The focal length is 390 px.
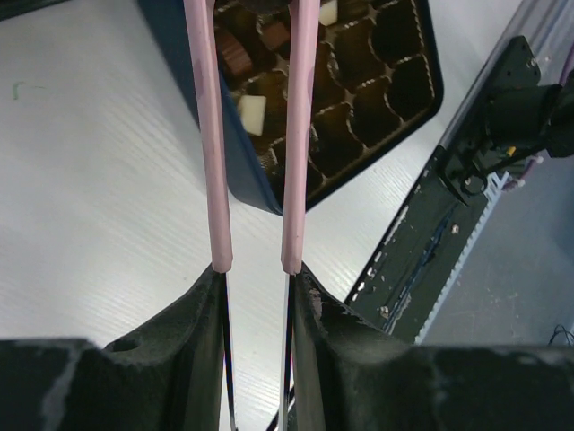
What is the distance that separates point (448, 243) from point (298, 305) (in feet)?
1.27

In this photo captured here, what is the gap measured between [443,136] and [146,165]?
31.2 centimetres

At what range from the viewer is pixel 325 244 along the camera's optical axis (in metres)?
0.35

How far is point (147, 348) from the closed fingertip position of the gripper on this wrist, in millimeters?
84

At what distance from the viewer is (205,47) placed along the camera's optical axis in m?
0.10

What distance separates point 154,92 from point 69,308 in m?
0.15

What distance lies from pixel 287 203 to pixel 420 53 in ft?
0.77

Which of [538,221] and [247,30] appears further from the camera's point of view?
[538,221]

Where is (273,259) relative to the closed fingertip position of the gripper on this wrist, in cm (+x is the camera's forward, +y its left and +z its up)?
(17.6, 0.0, -1.7)

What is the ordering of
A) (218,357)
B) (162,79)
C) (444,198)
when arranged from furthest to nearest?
(444,198) → (162,79) → (218,357)

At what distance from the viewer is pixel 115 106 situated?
0.788 feet

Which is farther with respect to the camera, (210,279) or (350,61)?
(350,61)

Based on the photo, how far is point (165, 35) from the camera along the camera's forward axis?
0.24 metres

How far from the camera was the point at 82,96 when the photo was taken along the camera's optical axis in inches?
9.02

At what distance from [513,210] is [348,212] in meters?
0.28

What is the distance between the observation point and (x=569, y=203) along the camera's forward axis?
0.59m

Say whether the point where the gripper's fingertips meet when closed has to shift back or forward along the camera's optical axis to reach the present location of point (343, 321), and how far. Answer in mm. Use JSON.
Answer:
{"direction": "back", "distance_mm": 60}

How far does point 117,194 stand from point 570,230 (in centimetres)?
65.1

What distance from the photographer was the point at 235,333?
1.030ft

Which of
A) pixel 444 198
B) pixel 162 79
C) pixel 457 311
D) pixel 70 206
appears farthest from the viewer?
pixel 457 311

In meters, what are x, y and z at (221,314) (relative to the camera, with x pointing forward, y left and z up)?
(0.108, 0.019, -0.028)

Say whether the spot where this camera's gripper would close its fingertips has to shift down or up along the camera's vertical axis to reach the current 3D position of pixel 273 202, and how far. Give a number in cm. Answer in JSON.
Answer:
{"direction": "up", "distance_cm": 2.7}

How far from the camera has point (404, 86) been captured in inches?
11.87

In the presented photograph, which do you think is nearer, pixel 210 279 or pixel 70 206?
pixel 210 279

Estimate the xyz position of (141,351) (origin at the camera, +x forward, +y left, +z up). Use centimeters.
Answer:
(6.4, 2.5, -2.3)

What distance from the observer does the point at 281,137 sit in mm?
267

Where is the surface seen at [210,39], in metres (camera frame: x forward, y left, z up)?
(0.099, 0.020, 0.045)
